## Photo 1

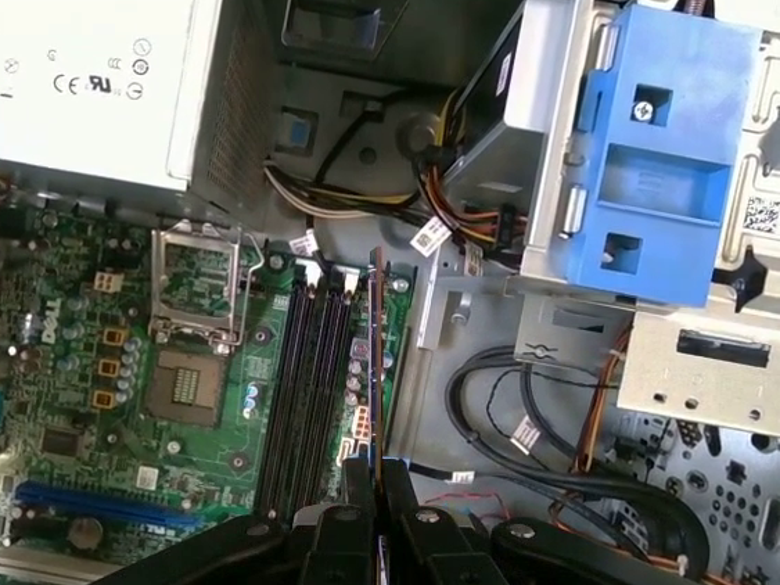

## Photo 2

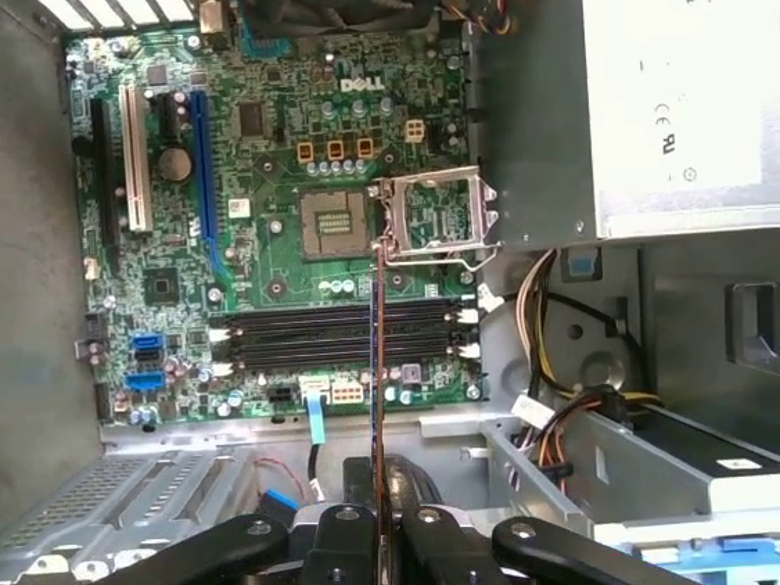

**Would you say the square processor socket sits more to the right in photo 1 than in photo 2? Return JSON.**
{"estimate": "no"}

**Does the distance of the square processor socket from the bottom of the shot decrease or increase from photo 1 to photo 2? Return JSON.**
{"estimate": "increase"}

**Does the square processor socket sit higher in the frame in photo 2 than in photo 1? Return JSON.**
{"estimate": "yes"}

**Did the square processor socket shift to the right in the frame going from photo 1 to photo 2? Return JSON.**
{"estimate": "yes"}

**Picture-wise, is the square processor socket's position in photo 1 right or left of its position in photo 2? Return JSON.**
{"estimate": "left"}

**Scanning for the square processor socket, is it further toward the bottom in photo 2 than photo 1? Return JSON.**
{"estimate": "no"}

